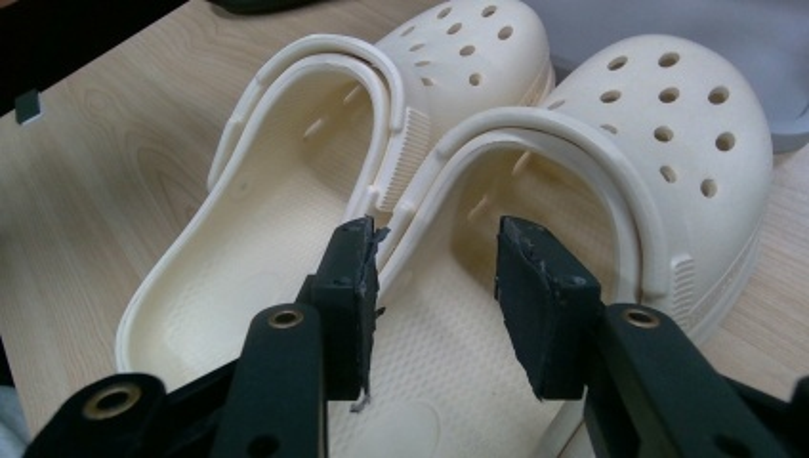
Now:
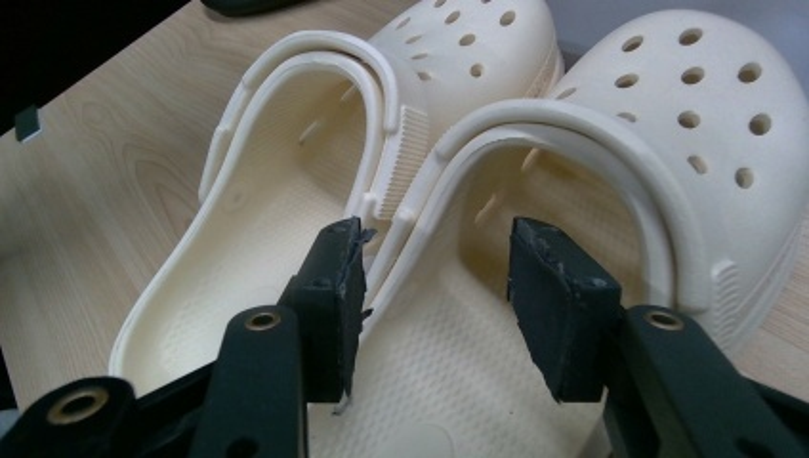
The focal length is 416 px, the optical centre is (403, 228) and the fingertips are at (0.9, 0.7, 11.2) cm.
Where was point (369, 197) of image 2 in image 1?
[372, 190]
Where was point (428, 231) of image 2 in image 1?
[426, 222]
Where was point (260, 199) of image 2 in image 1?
[265, 189]
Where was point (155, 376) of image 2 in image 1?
[159, 353]
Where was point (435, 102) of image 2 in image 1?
[437, 106]
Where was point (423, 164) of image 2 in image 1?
[424, 161]
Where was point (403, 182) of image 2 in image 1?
[404, 177]
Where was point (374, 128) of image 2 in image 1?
[381, 127]
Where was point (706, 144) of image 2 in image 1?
[677, 156]
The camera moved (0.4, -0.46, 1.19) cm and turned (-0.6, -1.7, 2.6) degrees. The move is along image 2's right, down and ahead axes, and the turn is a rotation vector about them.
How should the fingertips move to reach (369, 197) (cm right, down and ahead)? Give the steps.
Same point in image 1: (372, 190)
Lens distortion: small
Without the rotation = (372, 190) rotated by (0.6, 1.7, -2.6) degrees = (383, 187)
Parallax in x = 383 - 369 = 14 px
Pixels from centre = 383 - 403 = -20 px
Depth = (focal length * move right - pixels from centre * move ahead) / parallax = (416 * 0.4 - (-20) * 1.19) / 14 = (166.4 - (-23.8)) / 14 = 190.2 / 14 = 13.6 cm
Right of the camera = (x - centre x) * depth / focal length = (369 - 403) * 13.6 / 416 = -1.1 cm
Down from the camera = (y - centre y) * depth / focal length = (197 - 228) * 13.6 / 416 = -1.0 cm
From the fingertips = (right, down, depth) - fingertips = (-1.1, -1.0, 13.6) - (0.9, 0.7, 11.2) = (-2.0, -1.7, 2.4) cm
Is that point where the fingertips would close? no
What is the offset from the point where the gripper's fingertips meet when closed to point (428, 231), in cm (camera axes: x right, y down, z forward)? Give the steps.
Same point in image 1: (426, 222)
Lens distortion: small
Without the rotation = (426, 222) rotated by (0.6, 1.7, -2.6) degrees = (438, 216)
Parallax in y = 216 - 231 = -15 px
Pixels from centre = 216 - 228 = -12 px
Depth = (focal length * move down - pixels from centre * move ahead) / parallax = (416 * (-0.46) - (-12) * 1.19) / (-15) = (-191.36 - (-14.28)) / (-15) = -177.08 / (-15) = 11.8 cm
Right of the camera = (x - centre x) * depth / focal length = (428 - 403) * 11.8 / 416 = 0.7 cm
Down from the camera = (y - centre y) * depth / focal length = (231 - 228) * 11.8 / 416 = 0.1 cm
From the fingertips = (right, down, depth) - fingertips = (0.7, 0.1, 11.8) - (0.9, 0.7, 11.2) = (-0.2, -0.6, 0.6) cm
Is that point where the fingertips would close? maybe
